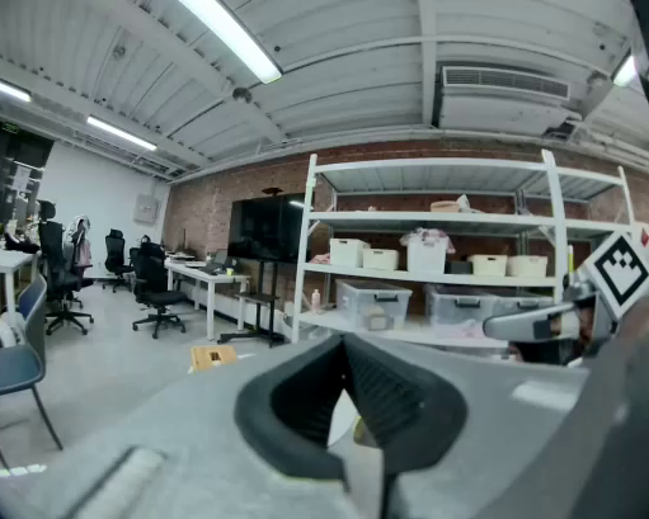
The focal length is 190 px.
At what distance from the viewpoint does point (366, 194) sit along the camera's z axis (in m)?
1.918

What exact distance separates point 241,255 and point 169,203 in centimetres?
310.9

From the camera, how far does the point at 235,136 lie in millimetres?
2435

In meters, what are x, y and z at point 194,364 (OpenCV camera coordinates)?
(-0.355, 0.293, 0.446)

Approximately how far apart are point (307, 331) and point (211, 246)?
2.100m

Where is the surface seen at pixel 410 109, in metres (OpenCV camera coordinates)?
(0.953, -1.669, 1.651)

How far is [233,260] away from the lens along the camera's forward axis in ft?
7.954

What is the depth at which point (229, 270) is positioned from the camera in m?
2.184

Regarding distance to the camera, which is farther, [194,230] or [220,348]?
[194,230]

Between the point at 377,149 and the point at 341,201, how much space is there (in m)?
0.748

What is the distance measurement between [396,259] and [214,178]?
3.260 m

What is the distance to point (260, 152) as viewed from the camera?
7.866 ft

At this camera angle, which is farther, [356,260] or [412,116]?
[412,116]

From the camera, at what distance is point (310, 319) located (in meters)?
1.454

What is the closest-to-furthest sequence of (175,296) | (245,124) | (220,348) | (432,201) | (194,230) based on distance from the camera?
(220,348), (432,201), (175,296), (245,124), (194,230)

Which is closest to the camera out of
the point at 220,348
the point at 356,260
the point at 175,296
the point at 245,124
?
the point at 220,348

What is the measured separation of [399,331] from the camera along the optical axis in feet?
4.017

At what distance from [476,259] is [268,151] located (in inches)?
104.16

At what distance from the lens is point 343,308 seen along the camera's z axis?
1.483 metres

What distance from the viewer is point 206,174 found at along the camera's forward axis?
3048 millimetres

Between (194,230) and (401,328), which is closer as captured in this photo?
(401,328)

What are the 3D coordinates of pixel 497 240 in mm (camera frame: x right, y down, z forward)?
(1602, -148, 1395)

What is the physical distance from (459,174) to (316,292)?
1.480m
